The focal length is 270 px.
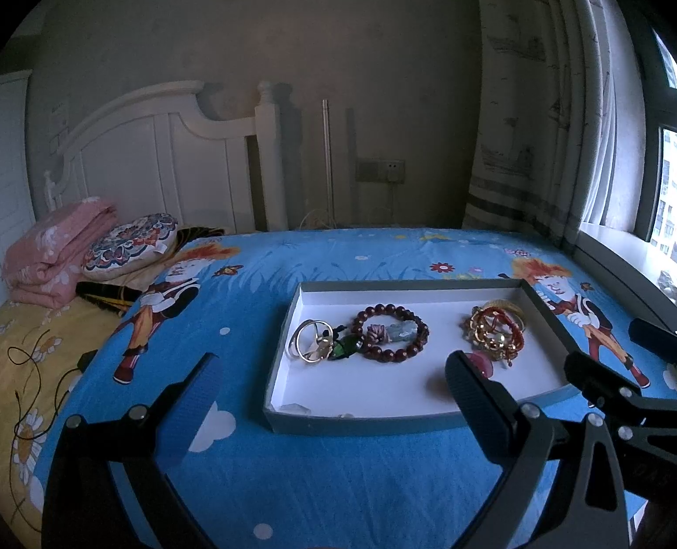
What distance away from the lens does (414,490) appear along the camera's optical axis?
0.441 ft

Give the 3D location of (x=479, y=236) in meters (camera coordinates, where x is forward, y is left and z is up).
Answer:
(0.511, -0.296, 0.080)

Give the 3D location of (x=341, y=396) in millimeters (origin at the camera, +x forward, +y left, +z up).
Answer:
(210, -3, -102)

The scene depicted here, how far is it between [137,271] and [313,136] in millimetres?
722

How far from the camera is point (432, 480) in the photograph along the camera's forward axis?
0.139 metres

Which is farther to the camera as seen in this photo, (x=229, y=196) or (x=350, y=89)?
(x=229, y=196)

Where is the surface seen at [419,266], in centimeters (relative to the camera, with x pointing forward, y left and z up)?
(40.8, -12.6, 1.3)

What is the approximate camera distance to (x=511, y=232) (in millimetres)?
547

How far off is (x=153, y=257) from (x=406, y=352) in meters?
0.709

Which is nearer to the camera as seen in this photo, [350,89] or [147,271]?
[147,271]

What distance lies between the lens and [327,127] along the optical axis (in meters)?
0.787

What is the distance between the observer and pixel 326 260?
0.429 m

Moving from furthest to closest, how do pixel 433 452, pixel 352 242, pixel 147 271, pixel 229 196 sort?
pixel 229 196 > pixel 147 271 > pixel 352 242 > pixel 433 452

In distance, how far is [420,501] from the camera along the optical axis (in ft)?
0.413

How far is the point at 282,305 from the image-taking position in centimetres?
32.8

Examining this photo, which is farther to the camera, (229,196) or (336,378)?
(229,196)

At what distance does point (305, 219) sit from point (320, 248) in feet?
1.850

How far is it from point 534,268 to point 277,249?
0.461 metres

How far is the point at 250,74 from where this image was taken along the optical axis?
742 mm

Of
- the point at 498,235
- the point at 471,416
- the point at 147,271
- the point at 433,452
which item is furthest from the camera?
the point at 147,271

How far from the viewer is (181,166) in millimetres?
869

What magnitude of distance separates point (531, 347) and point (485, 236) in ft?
1.115

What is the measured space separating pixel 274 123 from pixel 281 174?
19.2 cm
